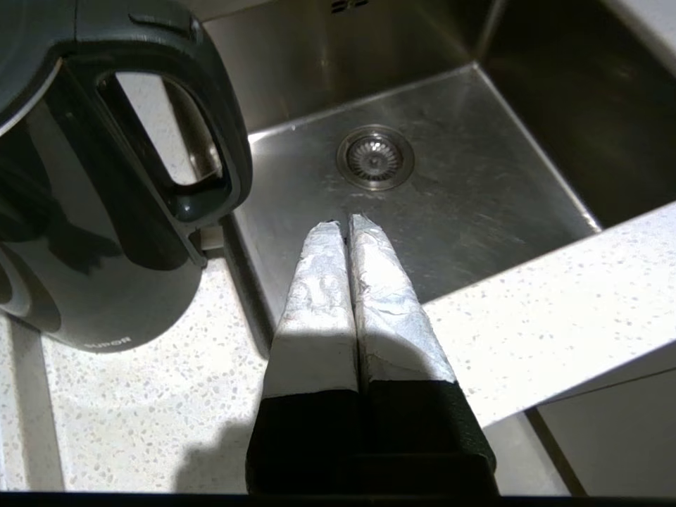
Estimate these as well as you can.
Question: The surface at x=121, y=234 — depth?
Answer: About 9.7 in.

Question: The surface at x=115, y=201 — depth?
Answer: About 9.0 in.

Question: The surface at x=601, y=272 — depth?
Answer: About 15.6 in.

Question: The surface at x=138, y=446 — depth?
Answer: About 12.3 in.

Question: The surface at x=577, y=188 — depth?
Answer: About 26.8 in.

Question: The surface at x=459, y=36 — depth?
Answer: About 28.5 in.

